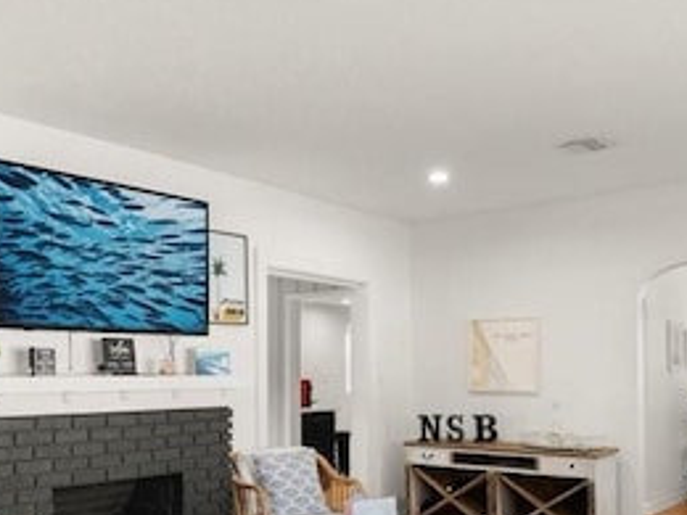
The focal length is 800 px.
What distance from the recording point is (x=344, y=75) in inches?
148

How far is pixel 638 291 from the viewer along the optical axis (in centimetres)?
611

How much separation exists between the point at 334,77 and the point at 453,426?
367cm

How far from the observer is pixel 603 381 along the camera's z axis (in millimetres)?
6173

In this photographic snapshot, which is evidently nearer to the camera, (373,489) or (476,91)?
(476,91)

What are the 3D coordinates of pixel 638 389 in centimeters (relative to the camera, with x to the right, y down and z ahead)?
(214, 100, 605)

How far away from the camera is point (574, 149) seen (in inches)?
198

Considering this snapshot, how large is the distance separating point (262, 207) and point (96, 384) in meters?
1.98

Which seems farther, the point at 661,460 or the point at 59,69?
the point at 661,460

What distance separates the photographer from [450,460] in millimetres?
6263

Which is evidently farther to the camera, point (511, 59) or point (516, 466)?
point (516, 466)

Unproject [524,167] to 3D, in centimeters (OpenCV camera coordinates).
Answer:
(114, -54, 546)

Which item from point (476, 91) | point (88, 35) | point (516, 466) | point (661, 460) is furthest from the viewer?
point (661, 460)

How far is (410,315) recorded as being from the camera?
714 centimetres

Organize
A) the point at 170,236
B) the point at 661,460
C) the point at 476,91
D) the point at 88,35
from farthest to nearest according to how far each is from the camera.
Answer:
1. the point at 661,460
2. the point at 170,236
3. the point at 476,91
4. the point at 88,35

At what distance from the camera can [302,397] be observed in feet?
26.8

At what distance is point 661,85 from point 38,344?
3301 mm

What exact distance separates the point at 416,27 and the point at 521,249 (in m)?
3.67

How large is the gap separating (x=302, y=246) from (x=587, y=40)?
2899 mm

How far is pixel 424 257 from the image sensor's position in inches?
283

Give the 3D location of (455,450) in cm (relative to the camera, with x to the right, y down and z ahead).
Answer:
(86, 151, 619)

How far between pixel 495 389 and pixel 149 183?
3.37 meters

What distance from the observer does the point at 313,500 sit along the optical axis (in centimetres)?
485
